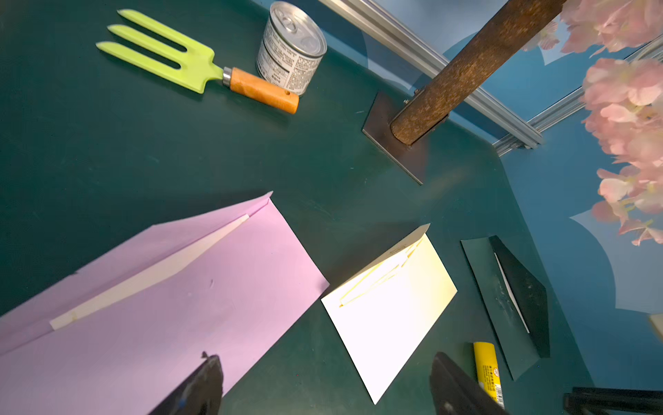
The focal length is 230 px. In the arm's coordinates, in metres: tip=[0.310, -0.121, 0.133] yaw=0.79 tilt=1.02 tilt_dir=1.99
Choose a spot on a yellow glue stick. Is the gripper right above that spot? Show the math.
Yellow glue stick: pixel (484, 349)
Going straight down, the gripper lands at: (252, 350)
Gap right in the picture ≈ 0.316 m
Gap up in the picture ≈ -0.004 m
Picture right, in the arm's axes = (cos(yaw), sin(yaw)) = (cos(0.79), sin(0.79)) = (0.704, 0.710)
Picture up, in the arm's axes = (-sin(yaw), cos(yaw)) = (-0.710, 0.704)
Move = gap right × picture right + gap up × picture up = 0.316 × (0.704, 0.710) + (-0.004) × (-0.710, 0.704) = (0.225, 0.222) m
New position = tip + move = (0.310, -0.121) + (0.225, 0.222) = (0.535, 0.101) m
Distance to move = √(0.225² + 0.222²) = 0.316 m
Lined up (within 0.02 m)? 0.316 ≥ 0.02, so no
